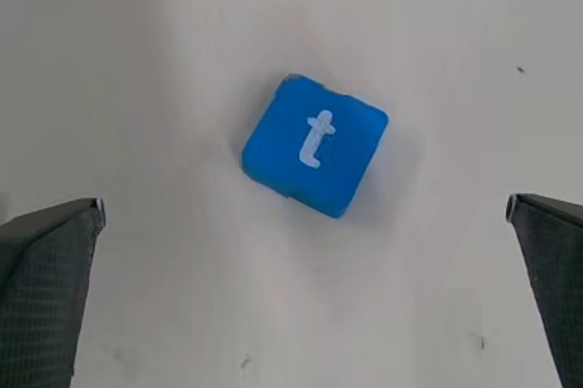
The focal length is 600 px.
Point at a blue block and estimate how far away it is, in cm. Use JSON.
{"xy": [313, 144], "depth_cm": 17.8}
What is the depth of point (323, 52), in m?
0.19
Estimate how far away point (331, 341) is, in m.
0.16
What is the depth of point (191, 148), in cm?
17.8
